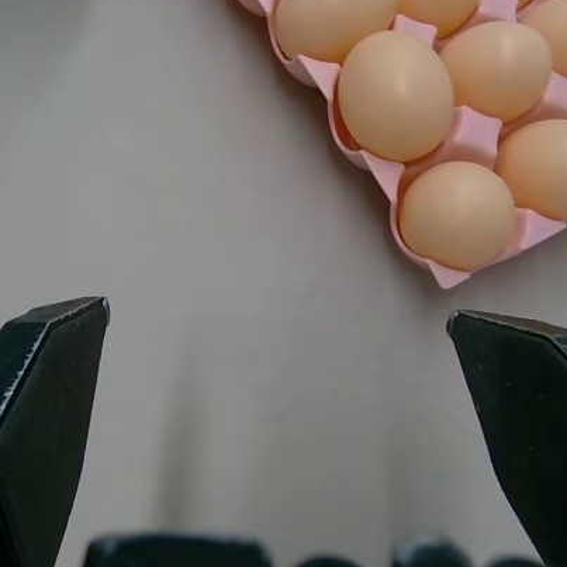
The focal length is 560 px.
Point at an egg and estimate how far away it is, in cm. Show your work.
Location: (396, 96)
Edges: (395, 33), (395, 159)
Size in pixels = 159 - 33 = 126 px
Real size ≈ 4.6 cm
Distance = focal length · real size / size in pixels = 560 · 4.6 / 126 = 20.4 cm
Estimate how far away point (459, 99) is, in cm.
21.3
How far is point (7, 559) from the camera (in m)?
0.063
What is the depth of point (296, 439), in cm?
18.8
